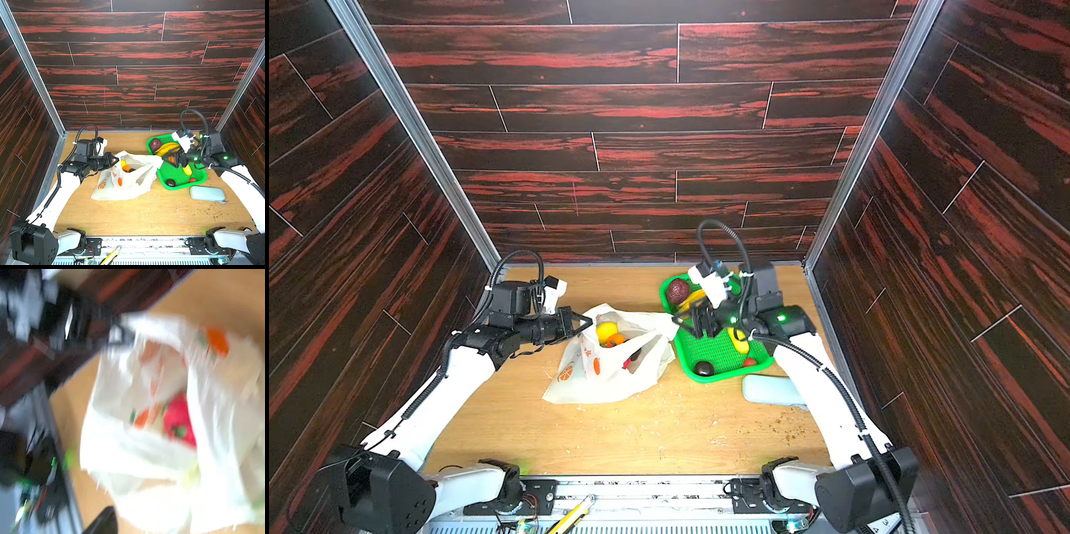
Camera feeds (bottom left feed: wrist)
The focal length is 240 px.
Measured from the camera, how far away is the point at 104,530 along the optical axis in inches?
3.53

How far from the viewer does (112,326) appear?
0.29 m

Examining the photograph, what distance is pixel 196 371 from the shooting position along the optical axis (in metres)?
0.21

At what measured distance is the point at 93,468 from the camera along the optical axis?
25.1cm

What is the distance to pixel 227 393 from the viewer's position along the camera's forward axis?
0.657 ft

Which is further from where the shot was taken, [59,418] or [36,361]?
[36,361]

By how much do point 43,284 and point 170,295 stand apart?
537 mm

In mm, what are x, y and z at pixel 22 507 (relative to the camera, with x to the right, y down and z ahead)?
(-216, 207, 604)

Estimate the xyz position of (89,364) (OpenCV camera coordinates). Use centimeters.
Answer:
(-11.8, -10.6, 76.6)

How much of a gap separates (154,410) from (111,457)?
16.9cm

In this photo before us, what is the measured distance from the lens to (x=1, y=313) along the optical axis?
30.2 cm

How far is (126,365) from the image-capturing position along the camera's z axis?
0.999 feet

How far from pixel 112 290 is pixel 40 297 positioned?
0.54m

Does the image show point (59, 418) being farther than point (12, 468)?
Yes

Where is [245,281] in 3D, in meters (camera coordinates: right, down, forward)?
(0.298, -0.300, 0.557)

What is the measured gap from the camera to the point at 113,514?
0.316 feet

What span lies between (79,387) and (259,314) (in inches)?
20.56

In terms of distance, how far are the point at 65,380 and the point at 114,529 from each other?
80.1 cm

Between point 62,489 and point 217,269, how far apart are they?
0.67 meters

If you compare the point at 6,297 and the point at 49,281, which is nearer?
the point at 49,281

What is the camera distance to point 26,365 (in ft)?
2.62

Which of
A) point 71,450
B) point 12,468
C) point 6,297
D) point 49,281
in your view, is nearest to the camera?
point 49,281

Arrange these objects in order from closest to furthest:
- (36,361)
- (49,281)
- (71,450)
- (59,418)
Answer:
(49,281) → (71,450) → (59,418) → (36,361)
